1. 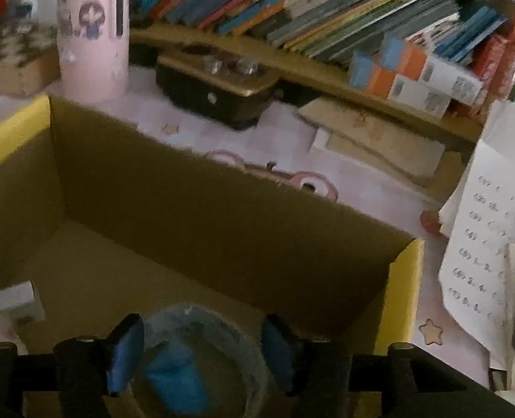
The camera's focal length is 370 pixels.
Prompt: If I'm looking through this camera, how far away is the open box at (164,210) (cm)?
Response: ~23.0 cm.

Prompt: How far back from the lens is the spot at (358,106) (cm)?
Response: ~50.5 cm.

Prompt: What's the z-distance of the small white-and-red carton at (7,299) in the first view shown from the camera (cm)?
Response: ~19.3 cm.

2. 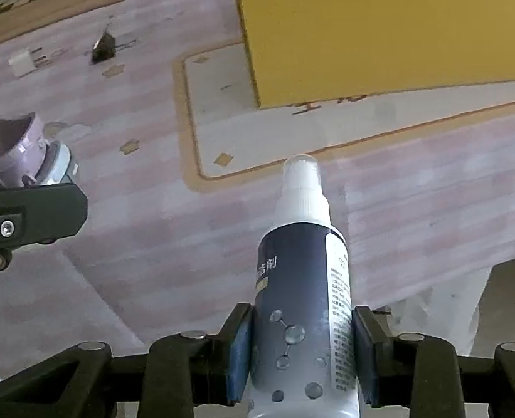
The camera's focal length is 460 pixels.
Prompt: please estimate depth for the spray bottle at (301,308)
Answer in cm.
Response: ~12.4 cm.

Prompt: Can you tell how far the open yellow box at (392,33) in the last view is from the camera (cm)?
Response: ~31.6 cm.

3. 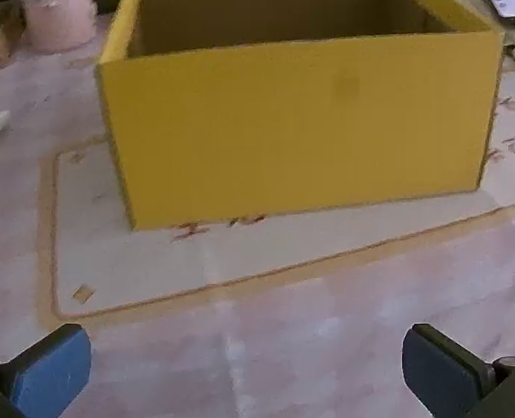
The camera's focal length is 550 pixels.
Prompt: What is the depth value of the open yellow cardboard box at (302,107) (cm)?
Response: ~31.2 cm.

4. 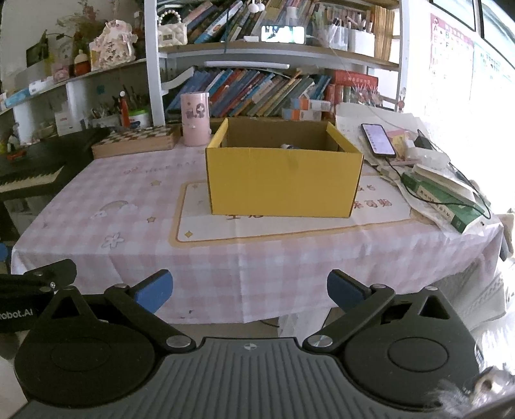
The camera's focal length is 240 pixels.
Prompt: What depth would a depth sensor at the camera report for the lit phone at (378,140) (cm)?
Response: ~61.4 cm.

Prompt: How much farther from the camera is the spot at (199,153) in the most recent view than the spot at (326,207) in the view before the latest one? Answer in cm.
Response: 28.7 cm.

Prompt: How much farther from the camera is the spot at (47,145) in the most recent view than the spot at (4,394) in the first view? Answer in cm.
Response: 65.4 cm.

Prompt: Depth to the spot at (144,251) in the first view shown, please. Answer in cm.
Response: ~27.1 cm.

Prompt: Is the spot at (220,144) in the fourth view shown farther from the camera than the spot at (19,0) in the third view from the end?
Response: No.

